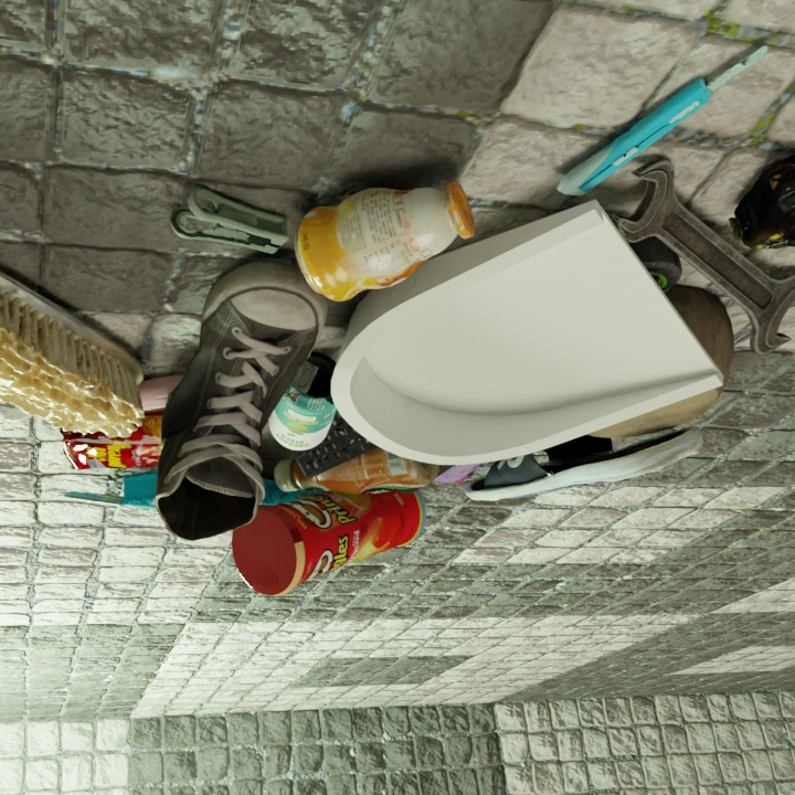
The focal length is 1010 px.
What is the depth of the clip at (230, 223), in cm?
64.8
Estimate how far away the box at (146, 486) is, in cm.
106.0
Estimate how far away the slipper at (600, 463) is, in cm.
96.9
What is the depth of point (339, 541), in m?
0.985
